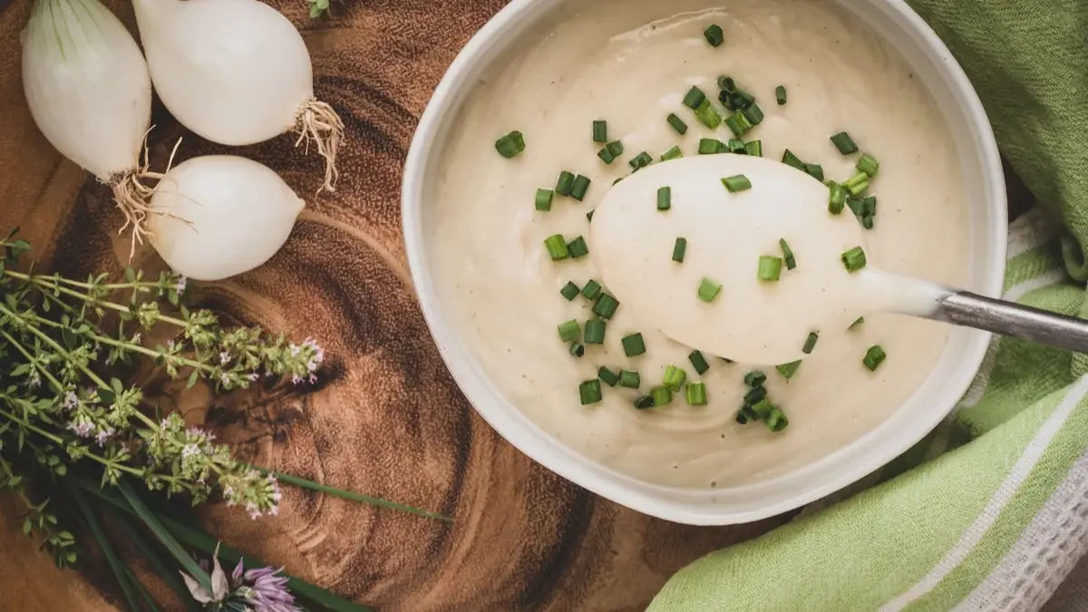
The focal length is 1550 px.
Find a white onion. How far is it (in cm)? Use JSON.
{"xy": [221, 216], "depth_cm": 37.6}
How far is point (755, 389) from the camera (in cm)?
37.6
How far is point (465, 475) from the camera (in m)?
0.397
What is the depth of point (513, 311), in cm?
37.9
